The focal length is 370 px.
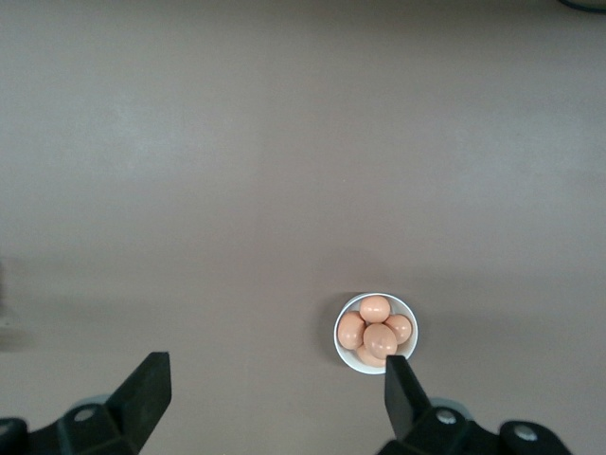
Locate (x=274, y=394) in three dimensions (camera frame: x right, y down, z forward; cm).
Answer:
(-4.8, 25.8, 56.8)

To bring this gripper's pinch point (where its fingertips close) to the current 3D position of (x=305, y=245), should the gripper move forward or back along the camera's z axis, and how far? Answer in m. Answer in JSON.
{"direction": "forward", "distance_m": 0.380}

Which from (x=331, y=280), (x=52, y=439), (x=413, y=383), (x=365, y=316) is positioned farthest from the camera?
(x=331, y=280)

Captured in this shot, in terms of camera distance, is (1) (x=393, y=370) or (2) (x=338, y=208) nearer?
(1) (x=393, y=370)

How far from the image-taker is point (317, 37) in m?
0.512

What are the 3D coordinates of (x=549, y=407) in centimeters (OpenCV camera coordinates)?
(39.0, 28.4, 57.9)

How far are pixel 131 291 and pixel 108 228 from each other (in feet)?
0.323

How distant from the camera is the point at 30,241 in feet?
1.760

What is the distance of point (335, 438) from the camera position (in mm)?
577

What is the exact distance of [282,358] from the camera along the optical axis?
562 millimetres

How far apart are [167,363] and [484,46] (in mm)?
577

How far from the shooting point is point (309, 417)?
57.3cm

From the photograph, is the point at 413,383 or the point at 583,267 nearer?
the point at 413,383

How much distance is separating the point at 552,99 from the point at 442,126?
0.166 metres

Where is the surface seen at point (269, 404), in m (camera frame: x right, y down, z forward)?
(-0.056, 0.273, 0.569)

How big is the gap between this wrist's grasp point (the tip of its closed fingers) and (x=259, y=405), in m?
0.463

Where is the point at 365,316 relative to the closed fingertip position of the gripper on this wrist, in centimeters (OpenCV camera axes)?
(9.5, 6.1, 34.5)

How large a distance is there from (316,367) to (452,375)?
0.699 ft

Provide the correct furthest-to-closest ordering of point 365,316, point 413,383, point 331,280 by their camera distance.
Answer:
1. point 331,280
2. point 365,316
3. point 413,383

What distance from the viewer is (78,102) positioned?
1.691ft

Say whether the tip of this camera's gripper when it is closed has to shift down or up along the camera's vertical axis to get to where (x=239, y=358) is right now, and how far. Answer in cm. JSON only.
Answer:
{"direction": "down", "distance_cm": 13.9}

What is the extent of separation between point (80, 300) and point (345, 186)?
0.431 m

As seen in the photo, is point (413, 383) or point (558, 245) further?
point (558, 245)

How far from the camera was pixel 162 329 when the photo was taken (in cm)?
55.3

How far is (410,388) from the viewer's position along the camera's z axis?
0.120 meters

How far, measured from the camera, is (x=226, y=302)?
1.807 feet

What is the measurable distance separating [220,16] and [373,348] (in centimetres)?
50.3
